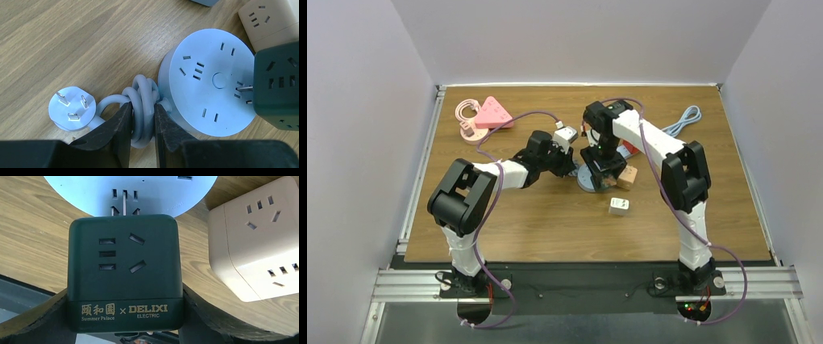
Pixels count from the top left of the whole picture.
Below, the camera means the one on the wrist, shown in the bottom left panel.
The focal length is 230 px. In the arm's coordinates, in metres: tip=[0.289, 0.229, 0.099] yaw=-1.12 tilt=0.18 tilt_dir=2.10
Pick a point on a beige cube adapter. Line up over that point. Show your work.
Beige cube adapter: pixel (265, 237)
Going straight down, the gripper lands at: (144, 214)
Gap right in the image ≈ 0.075 m
Gap up in the image ≈ 0.034 m, after correcting for the viewing angle (in raw pixels, the point is below the landing spot)
Image right, in the arm's axes = (cos(yaw), sin(yaw)) = (cos(-1.12), sin(-1.12)) = (0.436, -0.900)
Image up, in the arm's axes = (-sin(yaw), cos(yaw)) = (0.900, 0.436)
Move = gap right × image right + gap up × image up = 0.075 × (0.436, -0.900) + 0.034 × (0.900, 0.436) = (0.063, -0.053) m
New position = tip + move = (0.289, 0.229) + (0.063, -0.053) = (0.352, 0.176) m
Length of the move = √(0.063² + (-0.053)²) = 0.082 m
Lined up to begin with (within 0.02 m)? 0.082 ≥ 0.02, so no
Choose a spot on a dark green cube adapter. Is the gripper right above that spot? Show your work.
Dark green cube adapter: pixel (124, 270)
Going straight down, the gripper lands at: (144, 214)
Gap right in the image ≈ 0.002 m
Gap up in the image ≈ 0.037 m, after correcting for the viewing angle (in raw pixels, the point is below the landing spot)
Image right, in the arm's axes = (cos(yaw), sin(yaw)) = (cos(-1.12), sin(-1.12)) = (0.436, -0.900)
Image up, in the arm's axes = (-sin(yaw), cos(yaw)) = (0.900, 0.436)
Move = gap right × image right + gap up × image up = 0.002 × (0.436, -0.900) + 0.037 × (0.900, 0.436) = (0.034, 0.014) m
New position = tip + move = (0.289, 0.229) + (0.034, 0.014) = (0.323, 0.243) m
Length of the move = √(0.034² + 0.014²) = 0.037 m
Lined up (within 0.02 m)? 0.037 ≥ 0.02, so no
